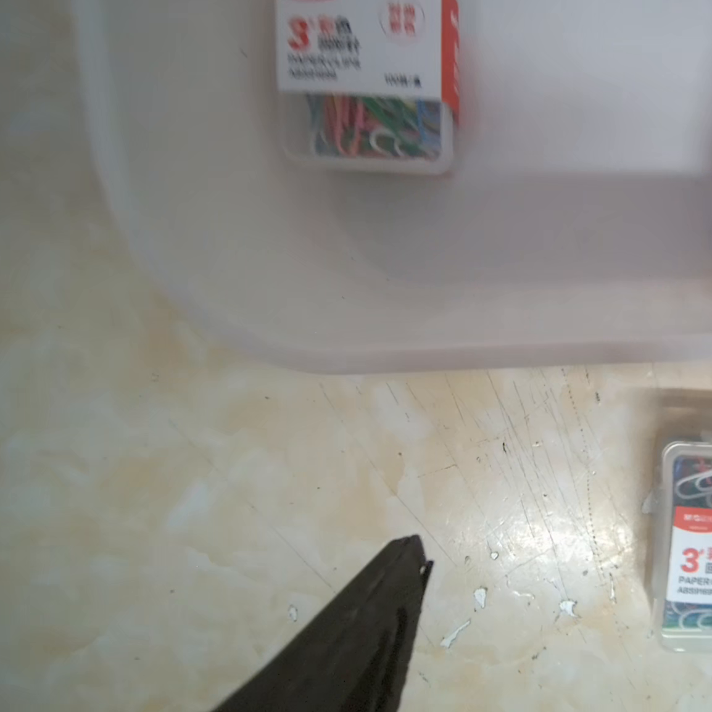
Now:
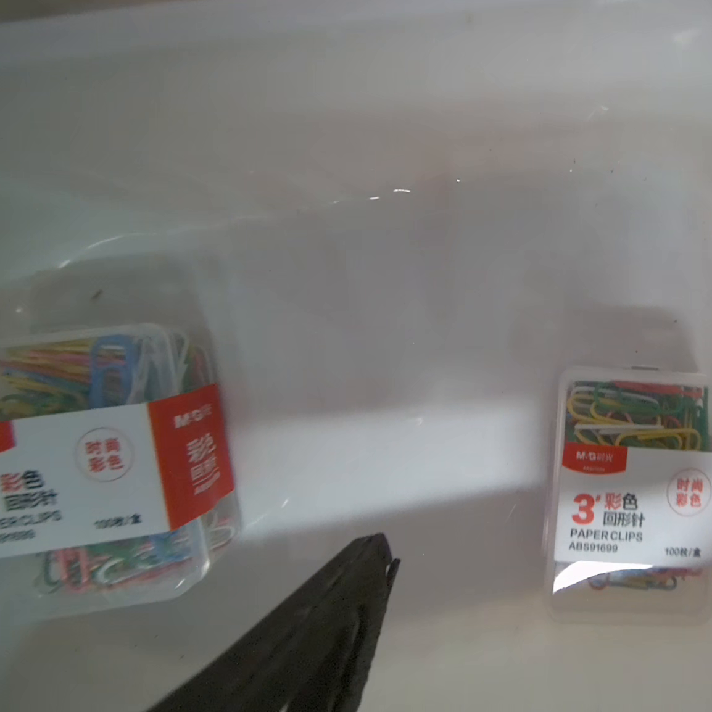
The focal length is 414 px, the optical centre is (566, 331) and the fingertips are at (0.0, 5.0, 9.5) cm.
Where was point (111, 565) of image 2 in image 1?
[380, 133]
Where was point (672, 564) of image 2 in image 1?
out of view
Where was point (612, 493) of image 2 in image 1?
out of view
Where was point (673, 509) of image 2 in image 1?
out of view
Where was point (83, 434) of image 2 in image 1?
out of view
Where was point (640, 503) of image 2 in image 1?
out of view
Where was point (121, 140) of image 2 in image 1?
out of view
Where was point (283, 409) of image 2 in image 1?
[512, 46]
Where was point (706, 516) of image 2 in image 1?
out of view
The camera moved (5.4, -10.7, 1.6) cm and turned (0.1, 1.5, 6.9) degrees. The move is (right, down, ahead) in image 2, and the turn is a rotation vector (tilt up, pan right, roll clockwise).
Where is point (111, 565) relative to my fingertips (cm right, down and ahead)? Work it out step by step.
Same point in image 1: (380, 133)
Lens distortion: small
Without the rotation = (380, 133) rotated by (-0.1, -1.5, -6.9) degrees = (344, 156)
Parallax in y = 156 - 565 = -409 px
Pixels from centre = 156 - 331 = -175 px
Depth = (focal length * move down - pixels from centre * move ahead) / parallax = (414 * (-10.7) - (-175) * 1.6) / (-409) = (-4429.8 - (-280)) / (-409) = -4149.8 / (-409) = 10.1 cm
Right of the camera ~ -11.1 cm
Down from the camera ~ 5.4 cm
Offset = (right, down, depth) - fingertips = (-11.1, 5.4, 10.1) - (0.0, 5.0, 9.5) = (-11.1, 0.4, 0.6) cm
Between the fingers? no
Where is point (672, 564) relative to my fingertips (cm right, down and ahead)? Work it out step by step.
Same point in image 1: out of view, so can't triangulate
Estimated depth ~ 11.9 cm
Right of the camera ~ 3.0 cm
Down from the camera ~ 6.3 cm
Offset = (right, down, depth) - fingertips = (3.0, 6.3, 11.9) - (0.0, 5.0, 9.5) = (3.0, 1.3, 2.4) cm
Between the fingers? no
